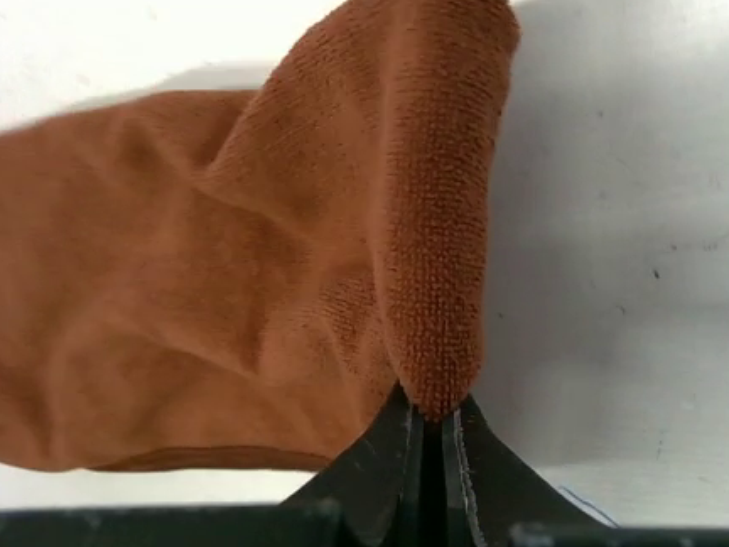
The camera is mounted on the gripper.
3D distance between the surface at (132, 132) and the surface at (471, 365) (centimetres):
14.5
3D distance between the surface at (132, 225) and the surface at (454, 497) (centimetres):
18.8
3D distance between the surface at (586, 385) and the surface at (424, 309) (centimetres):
7.8
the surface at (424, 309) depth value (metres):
0.124
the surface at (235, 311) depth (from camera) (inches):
8.6
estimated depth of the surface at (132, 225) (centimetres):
23.9
